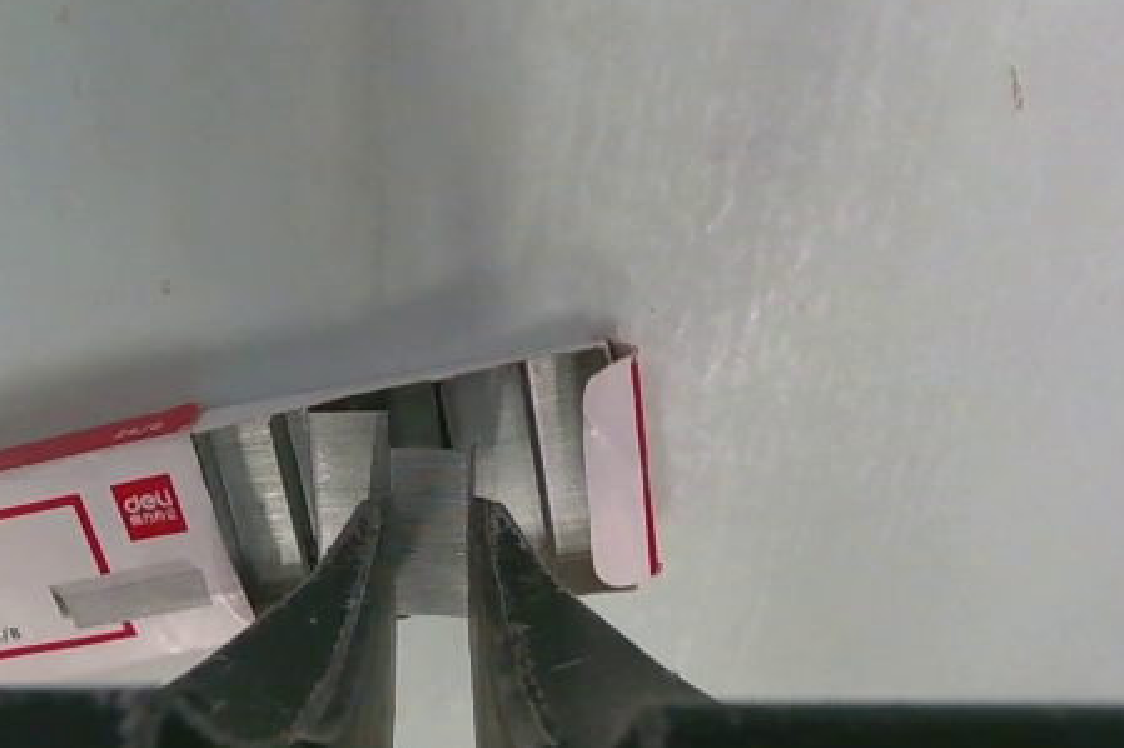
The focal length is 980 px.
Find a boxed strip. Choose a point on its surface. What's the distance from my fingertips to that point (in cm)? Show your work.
Where the fingertips would meet: at (434, 522), depth ≈ 14.9 cm
Boxed strip: at (431, 476), depth ≈ 14.9 cm
Forward = object depth − fingertip depth = 14.9 − 14.9 = 0.0 cm
Right of the fingertips ≈ 0.0 cm
Down from the fingertips ≈ -0.7 cm
Total distance = √(forward² + right² + down²) = √(0.0² + 0.0² + (-0.7)²) = 0.7 cm
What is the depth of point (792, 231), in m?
0.144
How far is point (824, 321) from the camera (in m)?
0.149
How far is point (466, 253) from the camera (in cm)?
14.7
